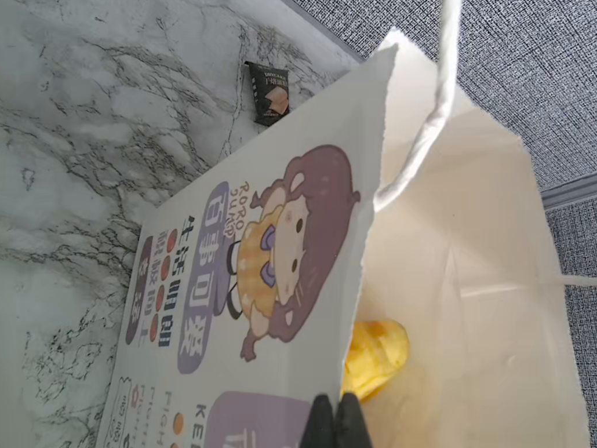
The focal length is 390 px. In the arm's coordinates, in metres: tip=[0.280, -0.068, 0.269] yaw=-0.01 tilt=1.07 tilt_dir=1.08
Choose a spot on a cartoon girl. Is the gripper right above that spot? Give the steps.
Cartoon girl: pixel (284, 255)
Going straight down, the gripper lands at: (270, 412)
Offset right in the picture ≈ 0.006 m
Offset up in the picture ≈ 0.045 m
Picture right, in the arm's axes = (cos(yaw), sin(yaw)) = (cos(-0.01), sin(-0.01)) = (1.000, -0.010)
Picture up, in the arm's axes = (-sin(yaw), cos(yaw)) = (0.010, 1.000)
Move = offset right * picture right + offset up * picture up = 0.006 * (1.000, -0.010) + 0.045 * (0.010, 1.000) = (0.006, 0.045) m
Goal = tip + move = (0.280, -0.068) + (0.006, 0.045) = (0.286, -0.023) m
Distance to move = sqrt(0.006^2 + 0.045^2) = 0.045 m
Lined up (within 0.02 m)? 0.045 >= 0.02, so no
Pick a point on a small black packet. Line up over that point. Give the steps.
Small black packet: pixel (268, 79)
Going straight down, the gripper lands at: (270, 412)
Offset right in the picture ≈ 0.115 m
Offset up in the picture ≈ 0.304 m
Picture right, in the arm's axes = (cos(yaw), sin(yaw)) = (cos(-0.01), sin(-0.01)) = (1.000, -0.010)
Picture up, in the arm's axes = (-sin(yaw), cos(yaw)) = (0.010, 1.000)
Move = offset right * picture right + offset up * picture up = 0.115 * (1.000, -0.010) + 0.304 * (0.010, 1.000) = (0.118, 0.303) m
Goal = tip + move = (0.280, -0.068) + (0.118, 0.303) = (0.398, 0.235) m
Distance to move = sqrt(0.118^2 + 0.303^2) = 0.325 m
Lined up before moving (within 0.02 m)? 0.325 >= 0.02, so no
